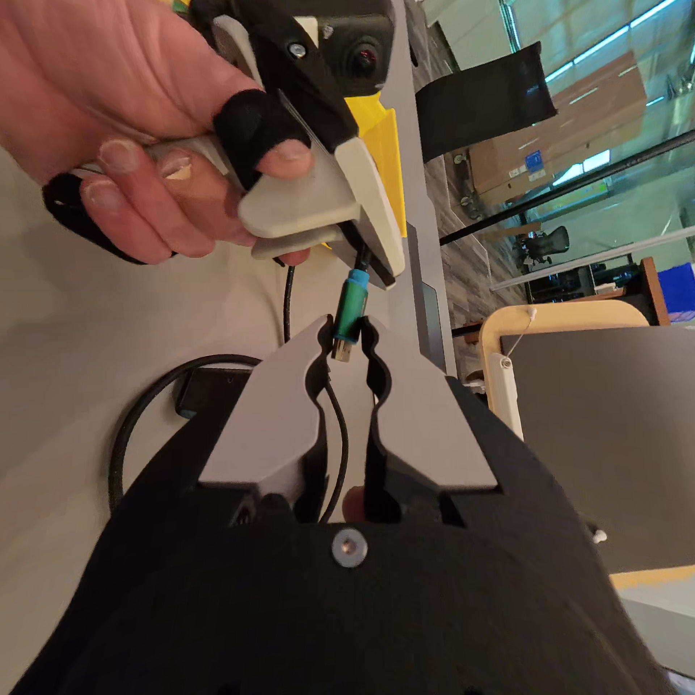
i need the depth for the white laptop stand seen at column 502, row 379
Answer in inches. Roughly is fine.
14 in.
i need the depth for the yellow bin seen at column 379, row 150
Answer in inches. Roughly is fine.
17 in.
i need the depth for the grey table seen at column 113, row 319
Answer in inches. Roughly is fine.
8 in.
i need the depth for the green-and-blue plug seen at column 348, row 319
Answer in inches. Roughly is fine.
5 in.
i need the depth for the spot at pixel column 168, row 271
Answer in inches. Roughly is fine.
10 in.
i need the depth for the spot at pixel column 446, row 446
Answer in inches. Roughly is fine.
3 in.
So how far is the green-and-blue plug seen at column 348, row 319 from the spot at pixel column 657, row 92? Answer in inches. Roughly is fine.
245 in.
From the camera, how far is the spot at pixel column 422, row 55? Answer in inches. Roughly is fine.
136 in.
